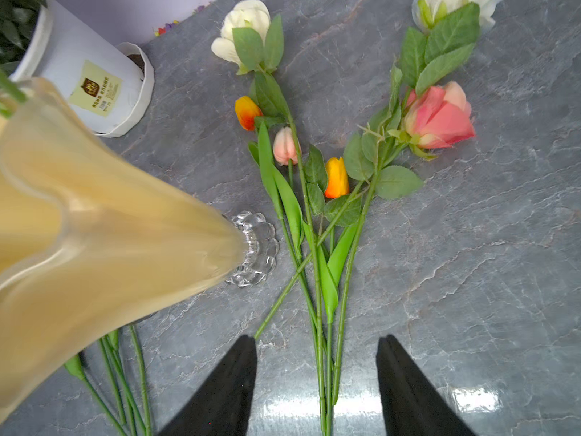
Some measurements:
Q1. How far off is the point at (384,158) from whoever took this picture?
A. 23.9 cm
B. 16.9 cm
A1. A.

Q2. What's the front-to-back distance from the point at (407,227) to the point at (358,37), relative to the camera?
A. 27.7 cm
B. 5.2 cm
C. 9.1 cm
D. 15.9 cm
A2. B.

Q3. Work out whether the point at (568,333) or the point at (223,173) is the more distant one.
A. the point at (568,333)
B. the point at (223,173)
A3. B.

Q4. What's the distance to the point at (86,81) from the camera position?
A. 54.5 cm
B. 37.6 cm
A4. B.

